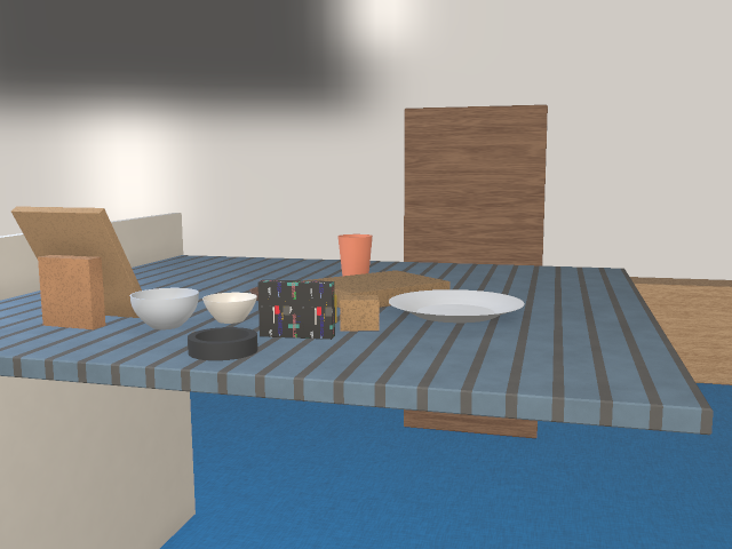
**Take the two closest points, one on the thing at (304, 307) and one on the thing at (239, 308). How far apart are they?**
3 inches.

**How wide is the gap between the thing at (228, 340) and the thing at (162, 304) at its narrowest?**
4 inches.

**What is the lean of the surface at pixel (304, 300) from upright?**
0 degrees.

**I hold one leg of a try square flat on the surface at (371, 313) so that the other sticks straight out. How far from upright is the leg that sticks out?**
90 degrees.

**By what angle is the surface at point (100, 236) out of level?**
61 degrees.

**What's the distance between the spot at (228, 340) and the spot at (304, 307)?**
5 inches.

